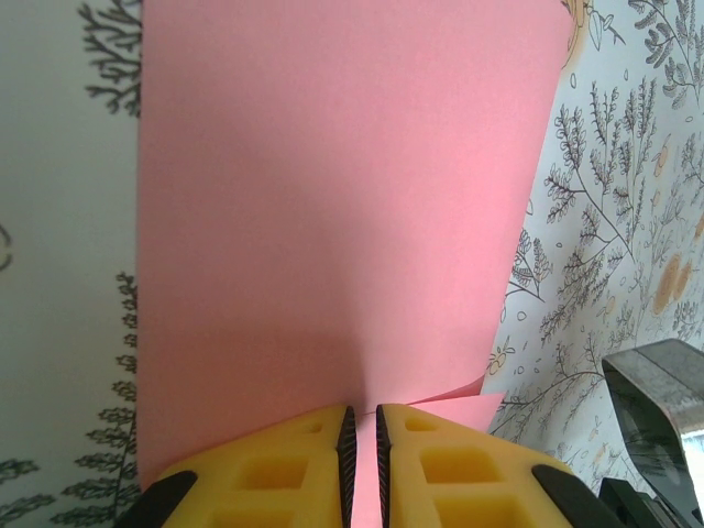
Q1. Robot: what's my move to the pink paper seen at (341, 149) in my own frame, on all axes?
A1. Left: 0.4 cm / up: 5.8 cm / forward: 0.5 cm

